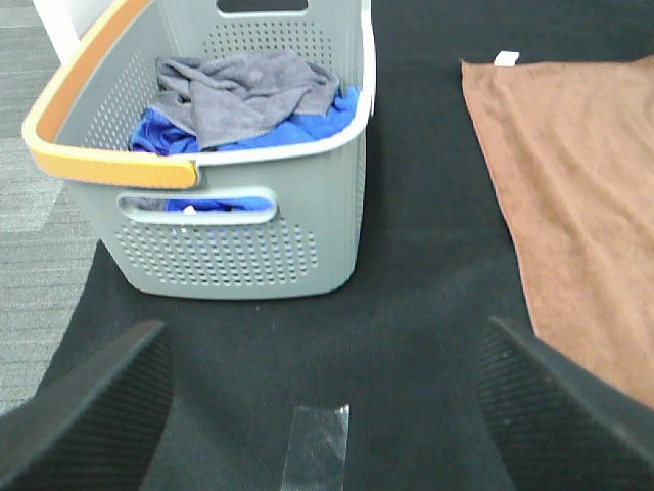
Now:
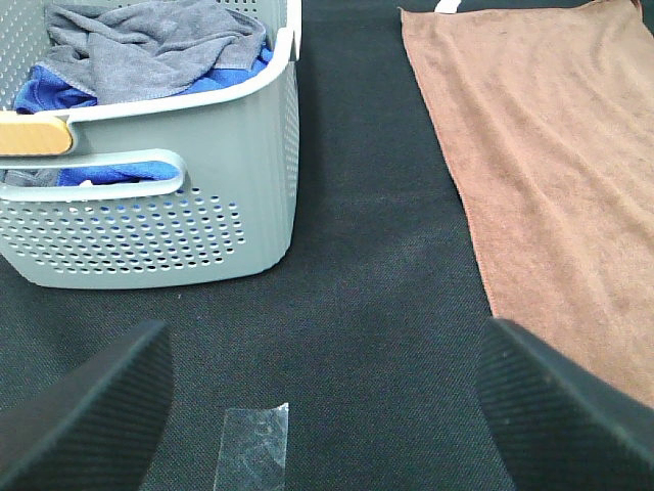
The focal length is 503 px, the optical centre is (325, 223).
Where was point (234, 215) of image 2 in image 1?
[311, 241]
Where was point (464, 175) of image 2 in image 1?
[515, 216]
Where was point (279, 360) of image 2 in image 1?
[342, 370]
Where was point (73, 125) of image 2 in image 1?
[199, 168]
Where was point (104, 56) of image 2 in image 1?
[203, 102]
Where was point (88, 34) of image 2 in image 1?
[190, 81]
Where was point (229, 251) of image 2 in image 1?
[303, 271]
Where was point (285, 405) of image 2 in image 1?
[346, 408]
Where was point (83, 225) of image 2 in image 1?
[189, 244]
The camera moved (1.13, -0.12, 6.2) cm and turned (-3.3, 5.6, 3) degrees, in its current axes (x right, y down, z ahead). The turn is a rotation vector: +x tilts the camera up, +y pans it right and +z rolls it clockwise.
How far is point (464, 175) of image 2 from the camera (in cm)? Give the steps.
Same point in image 1: (515, 216)
Lens distortion: small
Without the rotation = (515, 216) rotated by (3.3, -5.6, -3) degrees = (460, 179)
Shift in x = 460 - 464 = -4 px, too small to triangulate
Depth by eye ~ 49.2 cm
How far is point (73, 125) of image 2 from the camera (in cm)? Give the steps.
Same point in image 1: (199, 168)
Lens distortion: small
Without the rotation = (199, 168) rotated by (3.3, -5.6, -3) degrees = (140, 145)
Shift in x = 140 - 73 = 67 px
Pixels from centre = 140 - 325 = -185 px
Depth = (focal length * move right - pixels from centre * move ahead) / shift = (503 * 1.13 - (-185) * 6.2) / 67 = (568.39 - (-1147)) / 67 = 1715.39 / 67 = 25.6 cm
